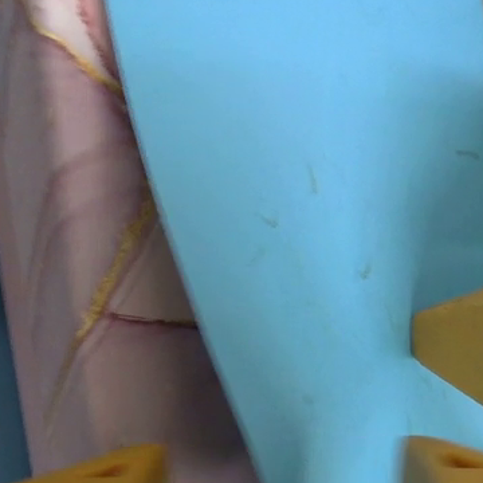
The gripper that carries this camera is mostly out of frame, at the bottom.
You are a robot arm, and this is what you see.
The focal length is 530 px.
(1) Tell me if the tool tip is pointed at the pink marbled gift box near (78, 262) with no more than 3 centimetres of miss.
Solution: no
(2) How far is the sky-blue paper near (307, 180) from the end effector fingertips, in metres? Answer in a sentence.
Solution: From the end effector fingertips to the sky-blue paper near (307, 180) it is 0.066 metres.
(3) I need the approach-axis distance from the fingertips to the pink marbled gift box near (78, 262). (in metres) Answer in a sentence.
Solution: Projected onto the approach axis, the distance from the fingertips to the pink marbled gift box near (78, 262) comes to 0.017 metres.
